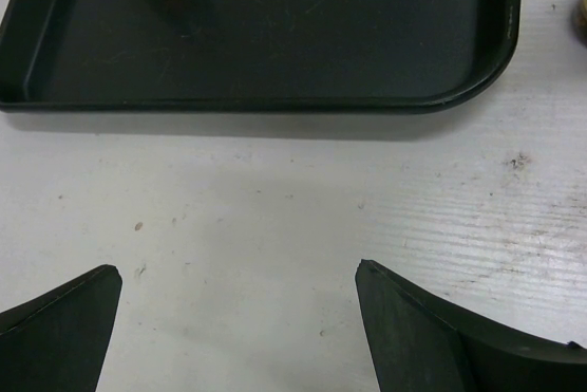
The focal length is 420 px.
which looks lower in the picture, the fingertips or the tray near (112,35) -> The fingertips.
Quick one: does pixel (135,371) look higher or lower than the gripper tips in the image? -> Lower.
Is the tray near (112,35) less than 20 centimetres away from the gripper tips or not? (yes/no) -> No.
